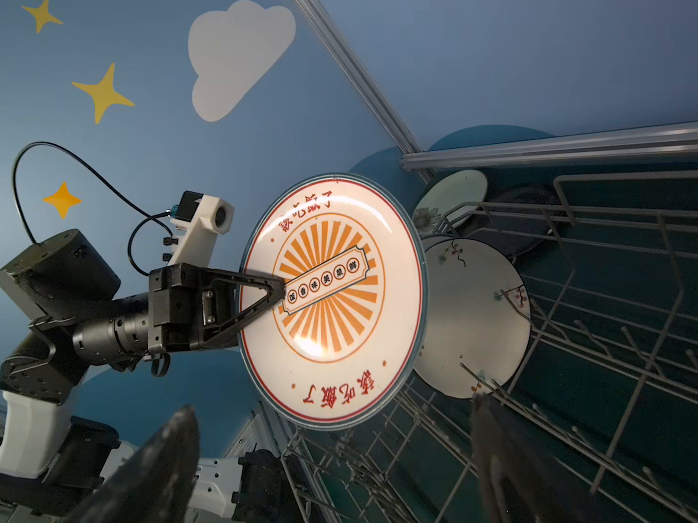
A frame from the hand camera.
> Could you check which is nearer to the camera, point (484,58) or point (684,76)?
A: point (484,58)
B: point (684,76)
B
> Distance from camera to point (362,12): does it exceed 0.92 m?
A: No
B: Yes
A
> I want to know how far point (173,43) is from point (467,375).
A: 2.78 m
B: 0.78 m
C: 1.47 m
D: 0.41 m
B
> does the camera sit more than 0.1 m from point (266,283)
A: Yes
B: No
A
> Given 0.1 m, is point (360,300) nearer the camera than that?
A: Yes
B: No
B
> Using depth, how far is point (360,300) from point (684,76)?
A: 0.07 m
B: 0.52 m
C: 0.14 m
D: 0.27 m
B
> So which is further, point (467,375) or point (173,43)?
A: point (173,43)
B: point (467,375)
A
